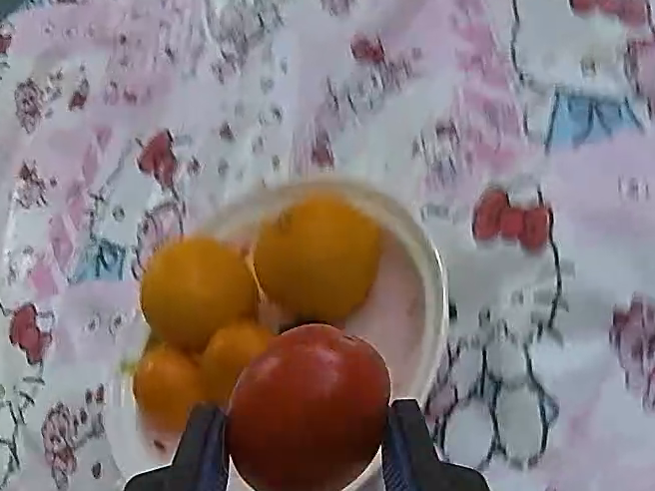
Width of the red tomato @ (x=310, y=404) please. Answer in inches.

Just about 1.5 in.

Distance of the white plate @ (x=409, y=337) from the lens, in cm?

It's about 27.9 cm away.

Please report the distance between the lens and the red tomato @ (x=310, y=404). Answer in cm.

Roughly 11.4 cm.

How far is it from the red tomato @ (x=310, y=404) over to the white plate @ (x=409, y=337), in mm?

approx 171 mm

